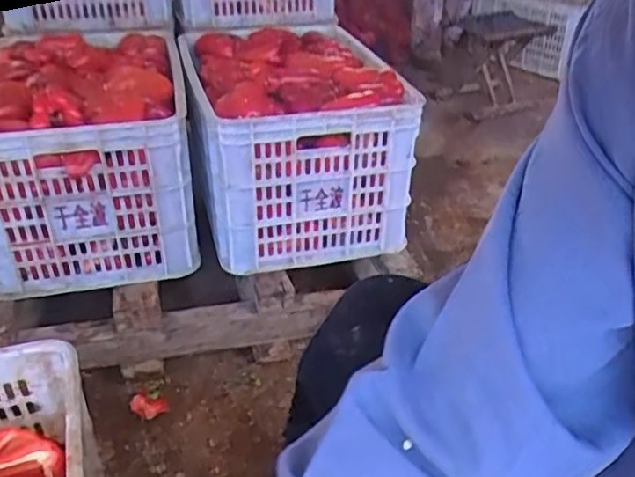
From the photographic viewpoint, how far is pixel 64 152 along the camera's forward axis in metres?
0.888

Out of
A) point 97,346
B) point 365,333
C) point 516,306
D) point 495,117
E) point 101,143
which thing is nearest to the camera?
point 516,306

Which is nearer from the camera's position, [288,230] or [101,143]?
[101,143]

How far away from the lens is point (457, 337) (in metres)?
0.301

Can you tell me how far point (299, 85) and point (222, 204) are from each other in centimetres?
23.5

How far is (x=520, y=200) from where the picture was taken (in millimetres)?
308

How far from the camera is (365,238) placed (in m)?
1.104

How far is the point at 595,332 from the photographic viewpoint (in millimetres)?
278

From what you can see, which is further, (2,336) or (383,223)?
(383,223)

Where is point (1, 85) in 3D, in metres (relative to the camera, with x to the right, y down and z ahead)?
(-0.456, -0.220, 0.898)

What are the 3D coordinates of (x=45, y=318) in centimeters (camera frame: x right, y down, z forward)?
(-45.1, 13.2, 103.0)

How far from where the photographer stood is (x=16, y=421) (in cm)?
77.3

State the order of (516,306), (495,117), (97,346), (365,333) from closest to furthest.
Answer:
1. (516,306)
2. (365,333)
3. (97,346)
4. (495,117)

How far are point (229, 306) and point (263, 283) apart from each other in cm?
7.1

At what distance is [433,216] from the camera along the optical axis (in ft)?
5.107

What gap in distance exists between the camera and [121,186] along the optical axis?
958mm

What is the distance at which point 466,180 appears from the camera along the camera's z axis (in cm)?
172.3

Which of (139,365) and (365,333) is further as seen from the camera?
(139,365)

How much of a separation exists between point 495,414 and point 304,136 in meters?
0.721

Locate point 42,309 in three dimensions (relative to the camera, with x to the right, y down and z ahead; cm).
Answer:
(-45.2, 11.6, 102.3)

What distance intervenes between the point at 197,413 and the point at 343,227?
1.288 feet

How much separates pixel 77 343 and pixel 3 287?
0.481 feet

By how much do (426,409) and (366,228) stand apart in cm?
79.1
